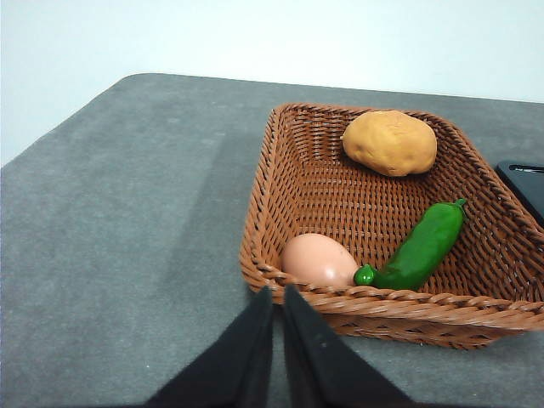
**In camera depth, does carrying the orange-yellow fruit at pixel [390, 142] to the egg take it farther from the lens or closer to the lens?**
Closer

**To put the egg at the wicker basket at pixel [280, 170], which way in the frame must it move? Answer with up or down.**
Up

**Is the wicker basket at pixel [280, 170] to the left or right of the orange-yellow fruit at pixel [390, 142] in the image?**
Left

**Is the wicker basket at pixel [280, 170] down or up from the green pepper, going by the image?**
Up

